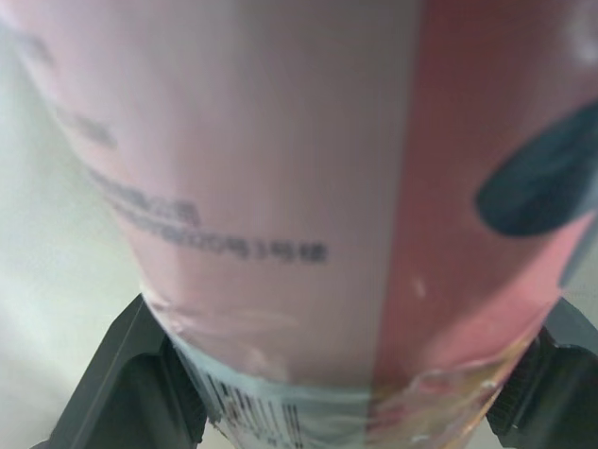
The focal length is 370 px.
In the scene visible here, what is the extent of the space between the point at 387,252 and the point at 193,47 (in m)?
0.033

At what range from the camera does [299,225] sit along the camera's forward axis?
1.82 inches

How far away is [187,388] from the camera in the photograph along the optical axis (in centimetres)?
6.7

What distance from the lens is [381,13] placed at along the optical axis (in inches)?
1.47

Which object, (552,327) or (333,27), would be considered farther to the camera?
(552,327)

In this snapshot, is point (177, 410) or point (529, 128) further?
point (177, 410)

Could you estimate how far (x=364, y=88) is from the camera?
40 mm

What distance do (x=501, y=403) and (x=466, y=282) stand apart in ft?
0.107

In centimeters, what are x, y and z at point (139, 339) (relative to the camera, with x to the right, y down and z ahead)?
(-2.7, 1.9, 6.2)

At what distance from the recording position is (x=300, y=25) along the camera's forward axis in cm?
3.8

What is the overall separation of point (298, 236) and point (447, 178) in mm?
19

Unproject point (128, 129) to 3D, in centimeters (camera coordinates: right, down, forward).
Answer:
(-2.1, -1.2, 4.6)

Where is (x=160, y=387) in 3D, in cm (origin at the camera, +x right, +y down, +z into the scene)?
(-2.4, 2.8, 6.3)

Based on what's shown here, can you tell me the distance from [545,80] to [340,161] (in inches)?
1.02

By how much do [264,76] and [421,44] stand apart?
1.7 centimetres

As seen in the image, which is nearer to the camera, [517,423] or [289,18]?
[289,18]

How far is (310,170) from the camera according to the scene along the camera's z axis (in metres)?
0.044

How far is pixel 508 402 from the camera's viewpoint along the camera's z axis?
0.066m

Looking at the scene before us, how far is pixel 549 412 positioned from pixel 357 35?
0.066 m

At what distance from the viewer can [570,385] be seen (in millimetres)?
58

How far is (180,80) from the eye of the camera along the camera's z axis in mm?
42
